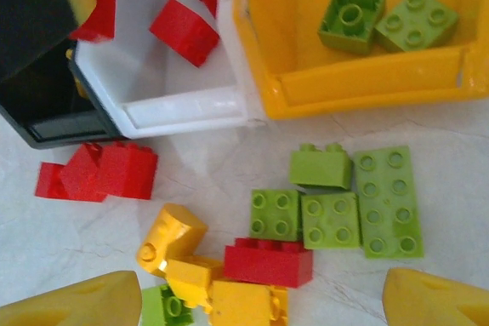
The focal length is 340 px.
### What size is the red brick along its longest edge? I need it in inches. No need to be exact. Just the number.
2

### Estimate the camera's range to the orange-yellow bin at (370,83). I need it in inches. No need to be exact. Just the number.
7

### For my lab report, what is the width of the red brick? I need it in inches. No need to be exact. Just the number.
1

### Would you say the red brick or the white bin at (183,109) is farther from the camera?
white bin

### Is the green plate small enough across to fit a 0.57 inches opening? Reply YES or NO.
NO

